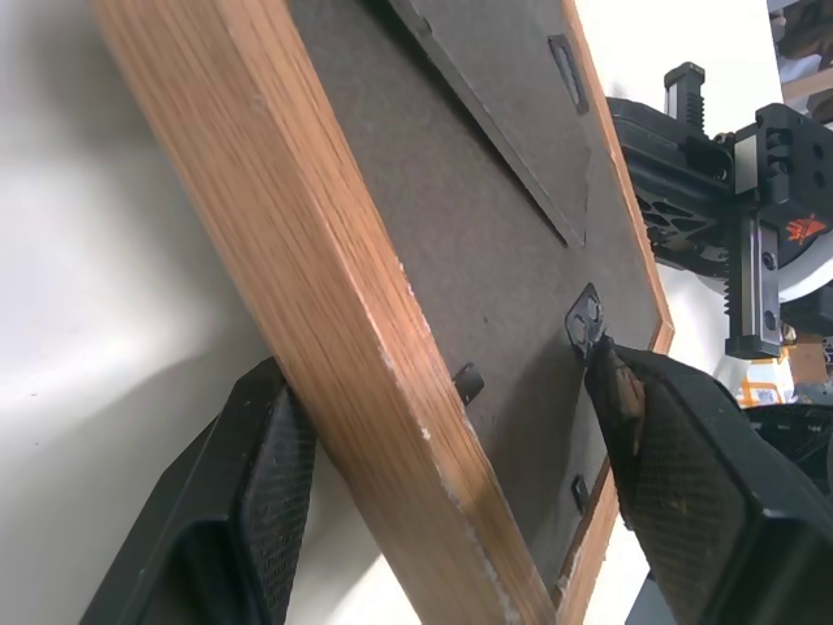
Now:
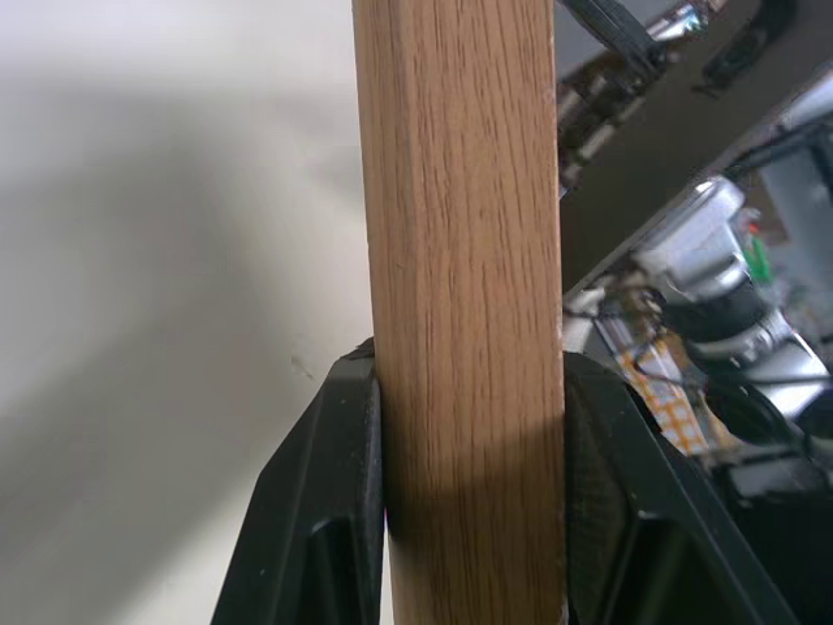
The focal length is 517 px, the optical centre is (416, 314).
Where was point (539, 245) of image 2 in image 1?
moved
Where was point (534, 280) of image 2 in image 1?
moved
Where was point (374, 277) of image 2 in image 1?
moved
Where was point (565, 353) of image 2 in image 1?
on the gripper
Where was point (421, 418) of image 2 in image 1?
moved
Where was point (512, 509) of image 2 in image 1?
moved
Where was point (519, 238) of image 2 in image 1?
moved
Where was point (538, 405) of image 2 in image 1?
moved
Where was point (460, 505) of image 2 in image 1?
moved
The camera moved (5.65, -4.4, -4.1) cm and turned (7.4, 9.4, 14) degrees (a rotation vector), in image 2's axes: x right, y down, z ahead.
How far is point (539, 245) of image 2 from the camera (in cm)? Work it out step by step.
Match in image 1: it moved, so can't triangulate
Depth ≈ 7.5 cm
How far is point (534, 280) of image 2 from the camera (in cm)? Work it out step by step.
Match in image 1: it moved, so can't triangulate
Depth ≈ 7.4 cm
